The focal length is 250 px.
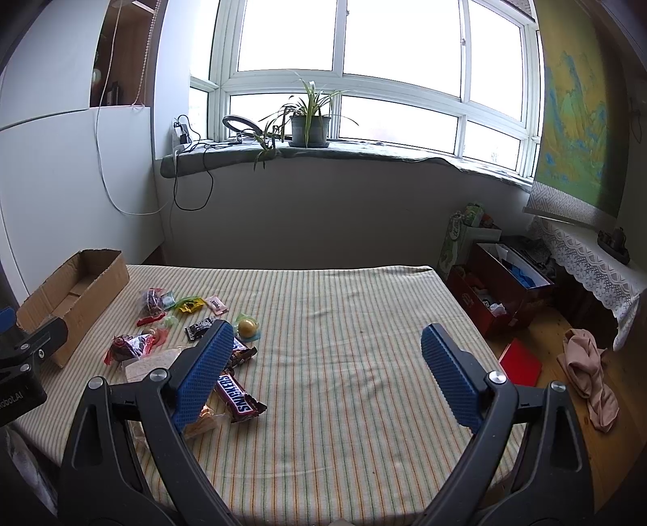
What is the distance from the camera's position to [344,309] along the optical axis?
0.379m

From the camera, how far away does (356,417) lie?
0.723ft

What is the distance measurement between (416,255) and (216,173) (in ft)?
2.581

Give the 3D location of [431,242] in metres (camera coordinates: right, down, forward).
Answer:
(0.411, -0.051, 0.911)

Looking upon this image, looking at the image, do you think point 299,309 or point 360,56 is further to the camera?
point 360,56

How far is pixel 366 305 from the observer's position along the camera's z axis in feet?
1.278

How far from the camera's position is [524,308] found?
1.873 ft

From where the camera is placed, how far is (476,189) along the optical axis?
80.5 centimetres

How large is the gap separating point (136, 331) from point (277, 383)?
0.778 feet

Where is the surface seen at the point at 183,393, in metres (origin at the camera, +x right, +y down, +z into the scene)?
(-0.046, 0.045, 0.062)

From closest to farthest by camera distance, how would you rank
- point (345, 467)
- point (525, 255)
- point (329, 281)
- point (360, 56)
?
point (345, 467)
point (329, 281)
point (525, 255)
point (360, 56)

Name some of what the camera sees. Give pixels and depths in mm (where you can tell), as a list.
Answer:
- cloth [586,372]
- potted plant [309,121]: 709 mm
- yellow jelly cup [248,326]: 314 mm

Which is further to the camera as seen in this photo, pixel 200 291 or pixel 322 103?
pixel 322 103

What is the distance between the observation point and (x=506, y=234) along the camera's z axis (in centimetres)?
87.6

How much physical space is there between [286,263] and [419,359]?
66.4 cm

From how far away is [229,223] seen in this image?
2.642ft

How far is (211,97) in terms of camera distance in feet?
3.777

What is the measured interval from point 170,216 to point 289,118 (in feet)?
1.788
